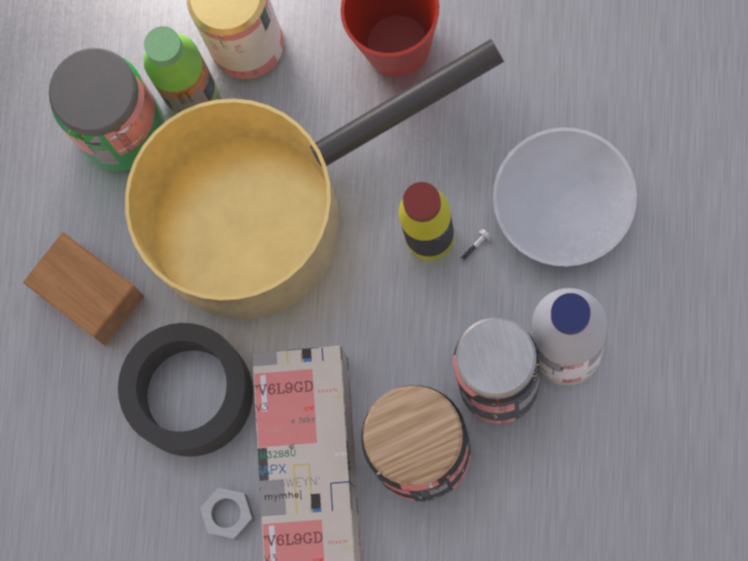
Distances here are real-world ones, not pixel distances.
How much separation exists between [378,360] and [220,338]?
0.451ft

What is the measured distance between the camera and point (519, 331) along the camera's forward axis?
4.708ft

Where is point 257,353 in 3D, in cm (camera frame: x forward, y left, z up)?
(152.8, 9.5, -5.9)

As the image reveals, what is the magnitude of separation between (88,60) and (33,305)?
0.226 m

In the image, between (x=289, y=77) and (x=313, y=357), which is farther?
(x=289, y=77)

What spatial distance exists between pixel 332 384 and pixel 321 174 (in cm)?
20.2

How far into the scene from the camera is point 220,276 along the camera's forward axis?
160.7 cm

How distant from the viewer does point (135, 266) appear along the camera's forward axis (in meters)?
1.619

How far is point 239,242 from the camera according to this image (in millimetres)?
1612

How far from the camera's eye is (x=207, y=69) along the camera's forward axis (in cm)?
159.3

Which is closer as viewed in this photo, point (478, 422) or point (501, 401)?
point (501, 401)

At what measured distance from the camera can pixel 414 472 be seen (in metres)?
1.446

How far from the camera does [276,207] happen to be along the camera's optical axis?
5.300 ft

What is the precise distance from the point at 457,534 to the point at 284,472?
0.158 meters

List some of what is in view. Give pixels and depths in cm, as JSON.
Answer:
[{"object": "bottle", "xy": [426, 221], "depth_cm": 149.0}, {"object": "block", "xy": [84, 288], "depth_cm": 157.2}]

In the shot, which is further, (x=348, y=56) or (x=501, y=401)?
(x=348, y=56)

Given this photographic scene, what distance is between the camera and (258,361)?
1.526 meters

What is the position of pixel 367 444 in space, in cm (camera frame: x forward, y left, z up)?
(145.4, 0.5, -12.8)
